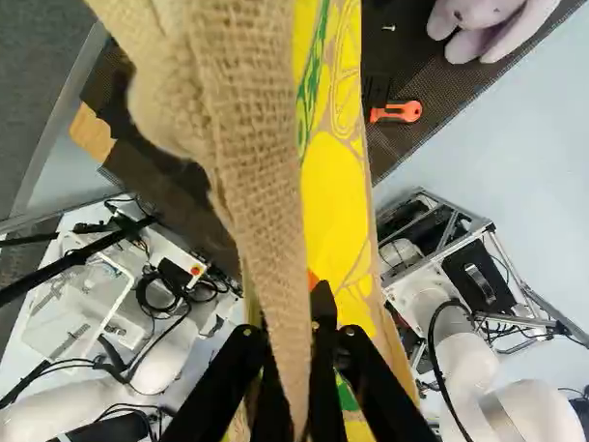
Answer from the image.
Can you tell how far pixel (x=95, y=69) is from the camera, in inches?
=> 19.6 inches or so.
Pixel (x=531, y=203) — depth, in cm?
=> Pixel (x=531, y=203) sits about 110.2 centimeters away.
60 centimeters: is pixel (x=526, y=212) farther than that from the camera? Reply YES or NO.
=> YES
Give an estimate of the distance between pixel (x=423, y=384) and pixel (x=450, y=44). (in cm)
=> roughly 112.1 centimeters
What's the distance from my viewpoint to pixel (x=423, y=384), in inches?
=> Roughly 35.5 inches from the viewpoint.
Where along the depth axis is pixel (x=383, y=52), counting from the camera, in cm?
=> Maybe 45.2 centimeters.
